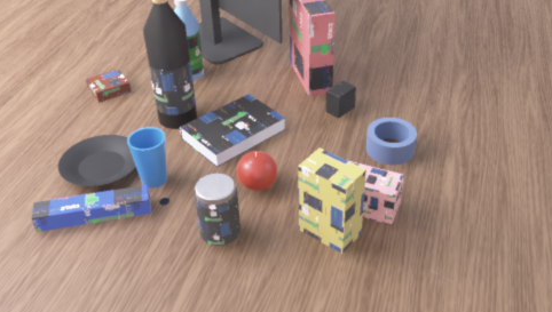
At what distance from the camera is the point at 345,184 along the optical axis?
101.6 centimetres

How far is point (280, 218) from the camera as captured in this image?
46.56 inches

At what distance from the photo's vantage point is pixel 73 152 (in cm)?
133.1

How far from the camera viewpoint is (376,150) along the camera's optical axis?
4.222 feet

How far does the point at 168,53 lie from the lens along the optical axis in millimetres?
1284

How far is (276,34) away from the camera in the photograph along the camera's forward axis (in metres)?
1.470

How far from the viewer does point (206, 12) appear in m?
1.637

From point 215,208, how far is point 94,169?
1.193ft

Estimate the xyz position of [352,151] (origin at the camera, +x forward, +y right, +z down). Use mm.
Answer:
(1331, 165, -10)

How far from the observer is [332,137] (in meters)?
1.370

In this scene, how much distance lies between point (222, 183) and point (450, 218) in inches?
17.30

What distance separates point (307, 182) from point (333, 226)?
94mm

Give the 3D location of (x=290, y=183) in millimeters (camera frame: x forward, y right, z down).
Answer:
(1258, 29, 56)

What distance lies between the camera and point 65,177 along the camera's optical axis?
1263mm

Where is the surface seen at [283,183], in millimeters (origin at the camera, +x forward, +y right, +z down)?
(1259, 15, 56)

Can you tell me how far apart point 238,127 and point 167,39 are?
0.241m
